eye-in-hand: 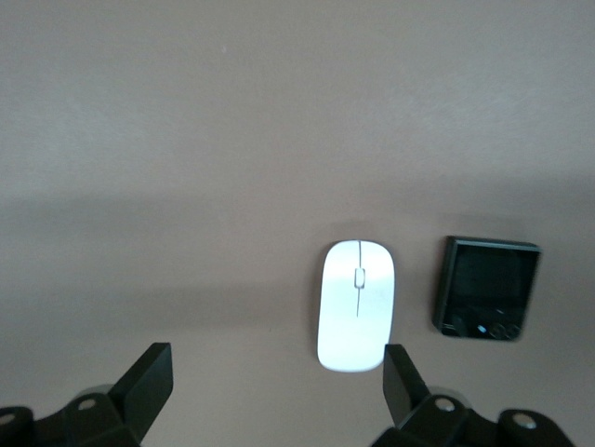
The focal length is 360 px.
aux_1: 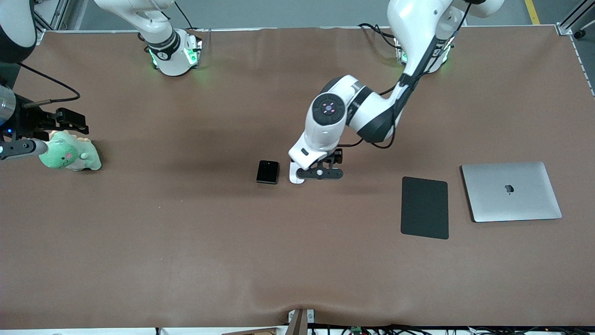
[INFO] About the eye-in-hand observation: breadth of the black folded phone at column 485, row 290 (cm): 7.6
